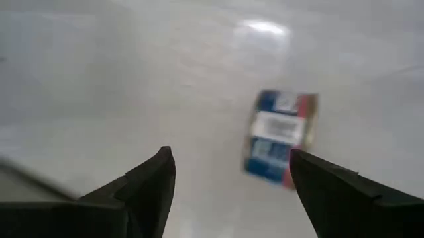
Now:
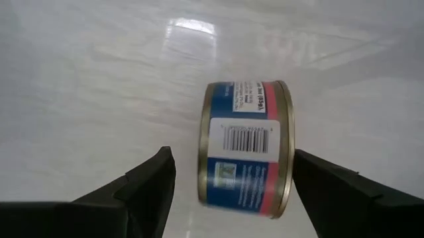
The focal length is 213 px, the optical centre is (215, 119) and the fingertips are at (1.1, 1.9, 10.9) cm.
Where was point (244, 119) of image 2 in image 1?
[281, 115]
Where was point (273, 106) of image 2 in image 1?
[303, 110]
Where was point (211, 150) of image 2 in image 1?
[255, 131]
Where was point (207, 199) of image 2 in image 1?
[246, 166]
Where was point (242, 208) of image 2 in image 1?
[270, 177]
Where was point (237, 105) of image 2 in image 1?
[277, 106]
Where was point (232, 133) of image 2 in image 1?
[271, 122]
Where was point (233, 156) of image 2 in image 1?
[270, 137]
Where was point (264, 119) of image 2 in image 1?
[295, 117]
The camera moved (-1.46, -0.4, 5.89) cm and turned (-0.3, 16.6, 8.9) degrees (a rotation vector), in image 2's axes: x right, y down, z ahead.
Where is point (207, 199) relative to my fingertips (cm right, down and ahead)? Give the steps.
In image 1: (246, 166)
Lens distortion: small
Without the rotation = (246, 166) rotated by (0.3, -16.6, -8.9) degrees = (191, 164)
Parallax in y = 164 - 199 = -35 px
Pixels from centre = 164 - 119 = 45 px
Depth = (focal length * move down - pixels from centre * move ahead) / parallax = (213 * (-0.4) - 45 * 5.89) / (-35) = (-85.2 - 265.05) / (-35) = -350.25 / (-35) = 10.0 cm
Right of the camera = (x - centre x) * depth / focal length = (207 - 215) * 10.0 / 213 = -0.4 cm
Down from the camera = (y - centre y) * depth / focal length = (199 - 119) * 10.0 / 213 = 3.8 cm
From the fingertips = (right, down, depth) - fingertips = (-0.4, 3.8, 10.0) - (1.1, 1.9, 10.9) = (-1.5, 1.9, -0.9) cm
Between the fingers? maybe
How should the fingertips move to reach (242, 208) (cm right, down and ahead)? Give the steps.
In image 1: (270, 177)
Lens distortion: small
Without the rotation = (270, 177) rotated by (0.3, -16.6, -8.9) degrees = (215, 170)
Parallax in y = 170 - 208 = -38 px
Pixels from centre = 170 - 119 = 51 px
Depth = (focal length * move down - pixels from centre * move ahead) / parallax = (213 * (-0.4) - 51 * 5.89) / (-38) = (-85.2 - 300.39) / (-38) = -385.59 / (-38) = 10.1 cm
Right of the camera = (x - centre x) * depth / focal length = (242 - 215) * 10.1 / 213 = 1.3 cm
Down from the camera = (y - centre y) * depth / focal length = (208 - 119) * 10.1 / 213 = 4.2 cm
From the fingertips = (right, down, depth) - fingertips = (1.3, 4.2, 10.1) - (1.1, 1.9, 10.9) = (0.2, 2.3, -0.8) cm
Between the fingers? no
